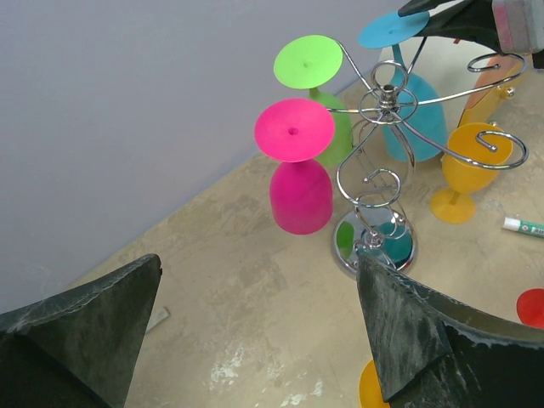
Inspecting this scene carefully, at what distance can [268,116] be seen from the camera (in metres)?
0.33

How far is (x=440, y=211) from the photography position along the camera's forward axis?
59.7 centimetres

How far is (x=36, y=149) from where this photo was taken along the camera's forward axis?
1.637 ft

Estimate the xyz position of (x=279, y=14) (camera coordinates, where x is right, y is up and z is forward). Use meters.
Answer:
(0.006, 0.358, 0.609)

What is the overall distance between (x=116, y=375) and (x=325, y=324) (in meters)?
0.47

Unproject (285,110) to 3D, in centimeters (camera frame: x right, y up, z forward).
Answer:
(0.9, 9.5, 32.5)

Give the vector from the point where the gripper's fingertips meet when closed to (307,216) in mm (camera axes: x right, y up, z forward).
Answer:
(46, 13, 255)

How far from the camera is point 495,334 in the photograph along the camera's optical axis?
0.206 feet

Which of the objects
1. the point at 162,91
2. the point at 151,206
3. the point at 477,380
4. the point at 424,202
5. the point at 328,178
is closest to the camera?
the point at 477,380

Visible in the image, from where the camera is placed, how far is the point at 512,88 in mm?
530

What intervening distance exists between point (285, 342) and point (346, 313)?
11.1 cm

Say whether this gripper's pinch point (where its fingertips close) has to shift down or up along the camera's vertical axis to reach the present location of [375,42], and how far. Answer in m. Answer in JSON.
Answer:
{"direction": "up", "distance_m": 0.200}

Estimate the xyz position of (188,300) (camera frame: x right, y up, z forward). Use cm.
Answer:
(-16.3, -17.3, 61.0)

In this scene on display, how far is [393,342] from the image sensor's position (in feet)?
0.34

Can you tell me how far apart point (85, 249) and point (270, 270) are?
379mm

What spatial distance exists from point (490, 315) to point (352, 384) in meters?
0.47

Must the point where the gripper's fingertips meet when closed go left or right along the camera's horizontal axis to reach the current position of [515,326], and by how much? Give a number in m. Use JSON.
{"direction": "right", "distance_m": 0.062}

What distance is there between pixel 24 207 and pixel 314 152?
513mm

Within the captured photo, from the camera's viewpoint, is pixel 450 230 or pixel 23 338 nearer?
pixel 23 338

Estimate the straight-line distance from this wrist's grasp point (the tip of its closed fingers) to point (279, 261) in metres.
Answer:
0.47

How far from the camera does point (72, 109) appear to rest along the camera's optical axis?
0.50 m

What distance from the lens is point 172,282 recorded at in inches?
25.03

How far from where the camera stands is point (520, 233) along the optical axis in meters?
0.55

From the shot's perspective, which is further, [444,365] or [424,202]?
[424,202]

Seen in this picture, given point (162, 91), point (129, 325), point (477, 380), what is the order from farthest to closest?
point (162, 91)
point (129, 325)
point (477, 380)

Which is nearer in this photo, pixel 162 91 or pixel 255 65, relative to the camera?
pixel 162 91

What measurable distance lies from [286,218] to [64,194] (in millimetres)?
411
